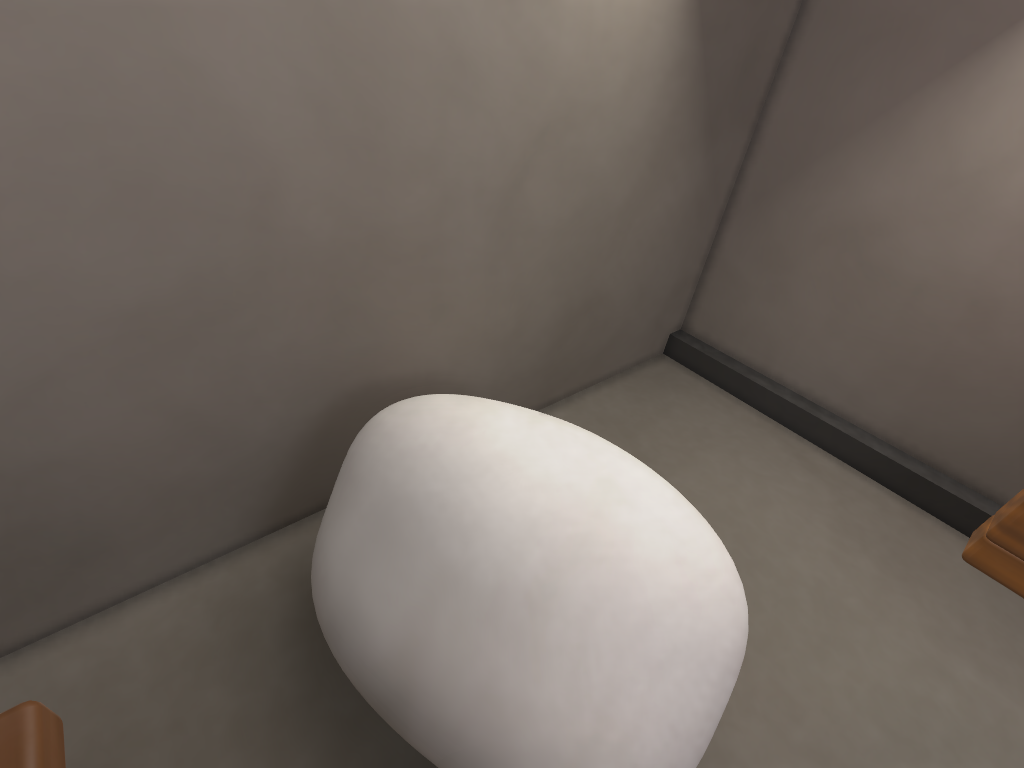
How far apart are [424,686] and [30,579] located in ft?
2.341

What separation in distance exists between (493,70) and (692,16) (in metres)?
0.544

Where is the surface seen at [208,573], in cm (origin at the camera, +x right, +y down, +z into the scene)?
(-62.5, 39.0, 96.1)

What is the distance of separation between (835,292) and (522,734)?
1.430 m

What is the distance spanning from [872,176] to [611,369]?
0.880 metres

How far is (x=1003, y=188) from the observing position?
1053 millimetres

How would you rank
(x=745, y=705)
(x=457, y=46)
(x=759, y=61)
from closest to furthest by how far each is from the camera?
(x=457, y=46) → (x=745, y=705) → (x=759, y=61)

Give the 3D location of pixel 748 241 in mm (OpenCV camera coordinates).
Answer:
(771, -464, 1522)

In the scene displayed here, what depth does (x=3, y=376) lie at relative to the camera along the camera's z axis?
1.996 feet

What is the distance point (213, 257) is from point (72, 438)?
344 millimetres

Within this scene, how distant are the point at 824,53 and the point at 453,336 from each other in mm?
1226

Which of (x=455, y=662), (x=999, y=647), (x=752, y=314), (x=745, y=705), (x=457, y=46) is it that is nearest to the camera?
(x=455, y=662)

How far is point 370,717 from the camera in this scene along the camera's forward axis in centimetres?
79.4

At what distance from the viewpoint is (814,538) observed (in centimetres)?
119.4

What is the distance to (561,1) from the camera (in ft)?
2.667

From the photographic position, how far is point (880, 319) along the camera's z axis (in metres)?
1.310

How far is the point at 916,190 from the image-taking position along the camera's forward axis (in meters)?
1.168

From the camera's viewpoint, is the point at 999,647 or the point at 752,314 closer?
the point at 999,647

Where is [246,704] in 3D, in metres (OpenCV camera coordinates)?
(-0.449, 0.542, 0.791)

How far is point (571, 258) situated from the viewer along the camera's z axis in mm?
1193

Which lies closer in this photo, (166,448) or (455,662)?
(455,662)

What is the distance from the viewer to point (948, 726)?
34.50 inches

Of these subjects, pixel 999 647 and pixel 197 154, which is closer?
pixel 197 154
